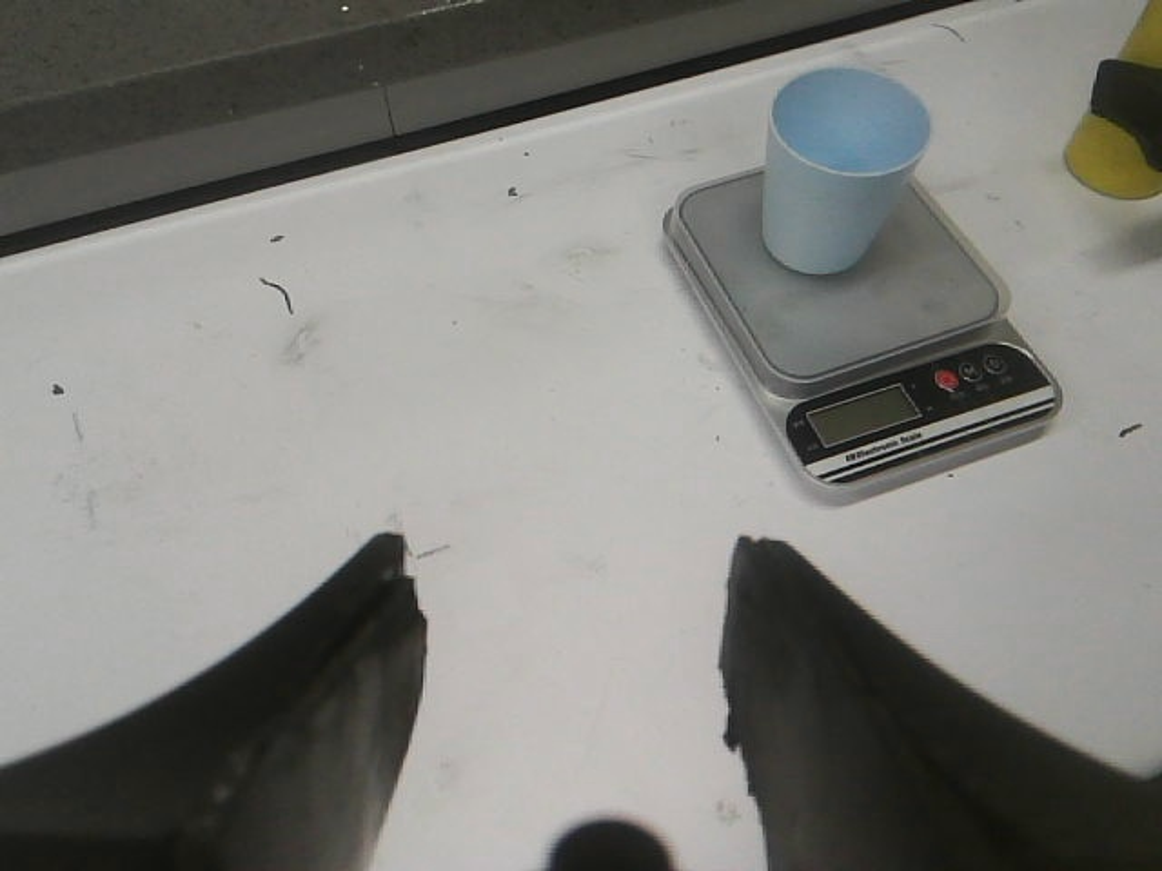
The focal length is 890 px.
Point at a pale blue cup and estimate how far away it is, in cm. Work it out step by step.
Location: (848, 131)
Endpoints: (768, 136), (895, 202)
Apparent size = √((895 - 768)² + (202 - 136)²) = 143 px
Real size ≈ 6.9 cm
Depth = focal length · real size / apparent size = 890 · 6.9 / 143 = 42.9 cm
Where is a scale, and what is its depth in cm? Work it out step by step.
Location: (890, 372)
Endpoints: (747, 379), (970, 250)
Apparent size = √((970 - 747)² + (379 - 250)²) = 258 px
Real size ≈ 14.4 cm
Depth = focal length · real size / apparent size = 890 · 14.4 / 258 = 49.7 cm
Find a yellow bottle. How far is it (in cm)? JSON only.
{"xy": [1108, 162], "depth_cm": 54.7}
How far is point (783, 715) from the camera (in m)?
0.099
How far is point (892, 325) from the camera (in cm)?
45.8
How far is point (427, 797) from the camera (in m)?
0.367
